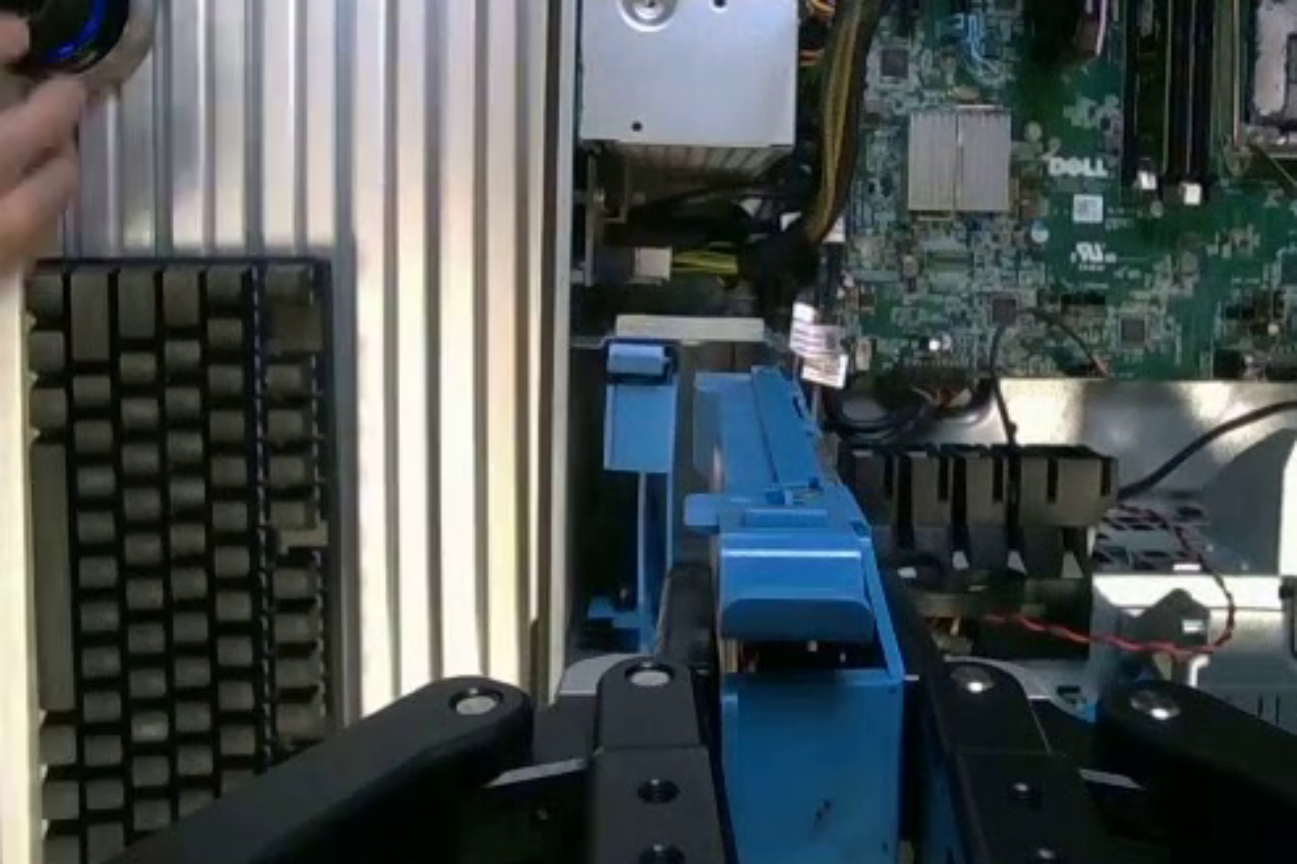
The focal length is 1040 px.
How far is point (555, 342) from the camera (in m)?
0.295
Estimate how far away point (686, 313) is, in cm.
37.6
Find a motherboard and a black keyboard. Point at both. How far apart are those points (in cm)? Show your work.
Motherboard: at (1185, 122), depth ≈ 44.6 cm
Black keyboard: at (179, 403), depth ≈ 42.7 cm
Gap in the image plane ≈ 44.4 cm
Depth gap = 44.6 - 42.7 = 1.9 cm
Total distance = √(gap in the image plane² + depth gap²) = √(44.4² + 1.9²) = 44.4 cm
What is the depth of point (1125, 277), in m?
0.456
